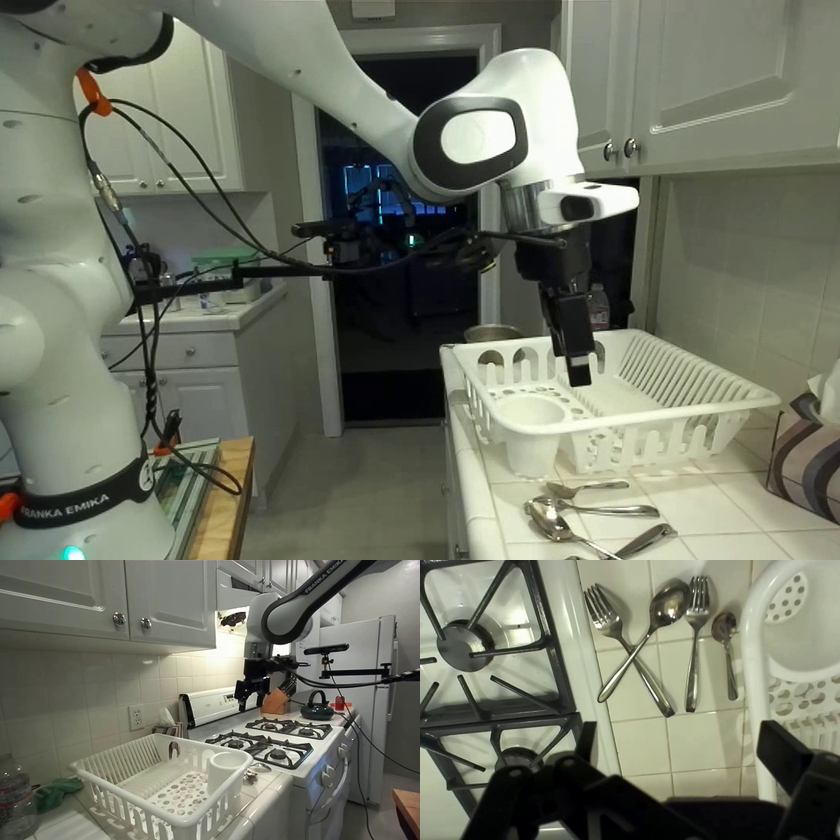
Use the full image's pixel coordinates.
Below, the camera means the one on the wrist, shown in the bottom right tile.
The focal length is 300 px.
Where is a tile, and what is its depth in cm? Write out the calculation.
Pixel: (642, 746)
Edge pixels: (616, 749), (667, 745)
Size in pixels = √((667 − 616)² + (749 − 745)²) = 51 px
Actual size ≈ 8.0 cm
Distance from the camera = focal length × actual size / size in pixels = 300 × 8.0 / 51 = 47.1 cm
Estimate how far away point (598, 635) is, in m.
0.38
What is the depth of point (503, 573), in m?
0.33
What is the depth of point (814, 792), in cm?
8.9
